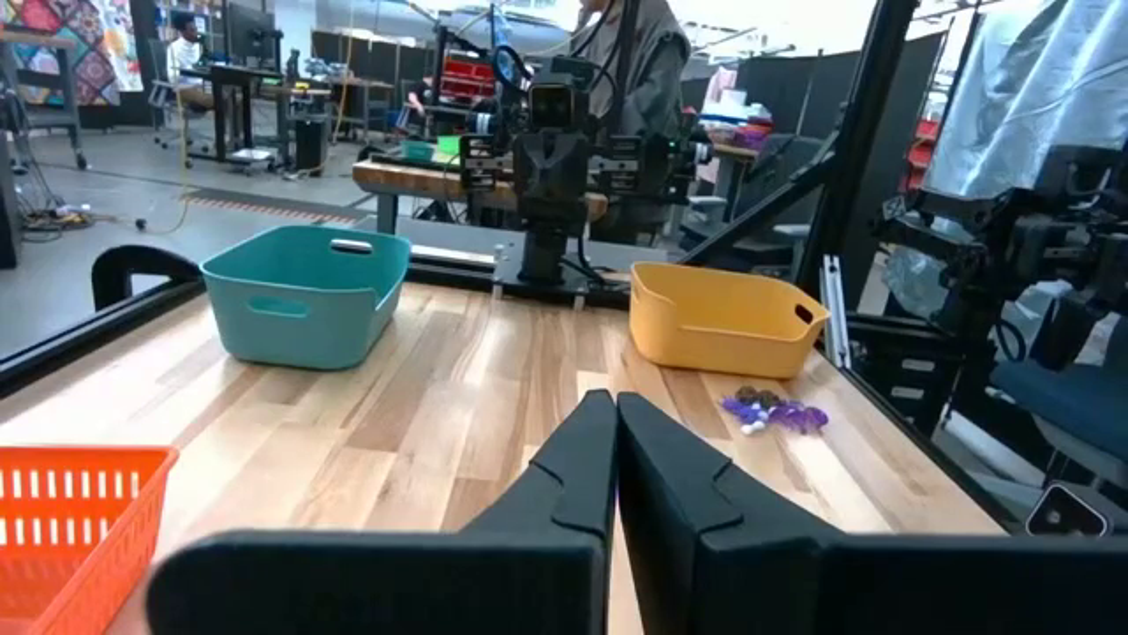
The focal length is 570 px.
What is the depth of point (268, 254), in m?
0.57
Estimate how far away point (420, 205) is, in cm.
194.0
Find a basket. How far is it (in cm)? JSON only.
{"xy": [749, 341], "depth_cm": 60.1}
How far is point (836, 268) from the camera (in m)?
0.74
